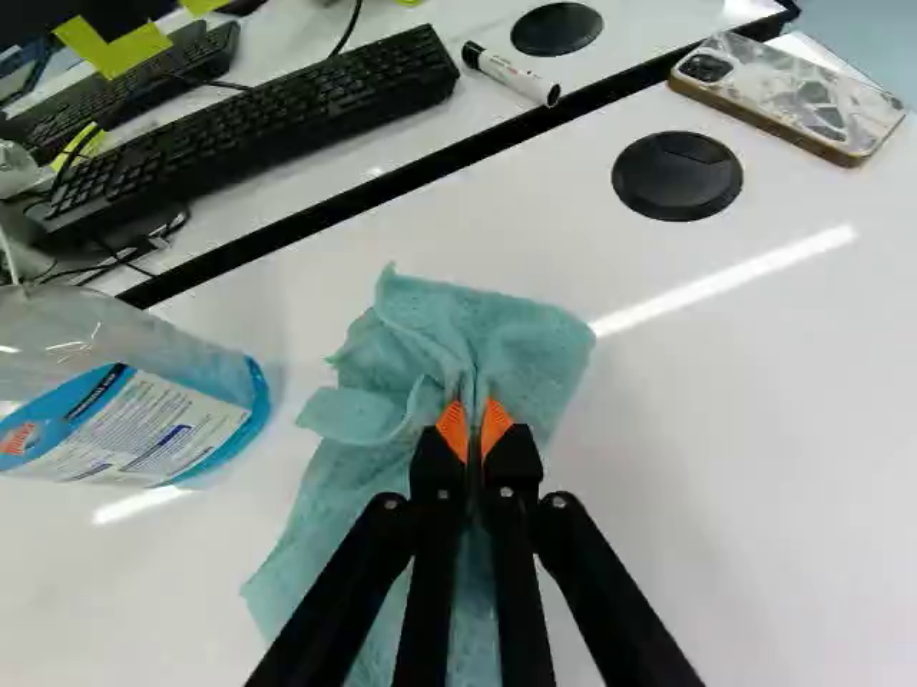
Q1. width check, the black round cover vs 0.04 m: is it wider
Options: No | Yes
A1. Yes

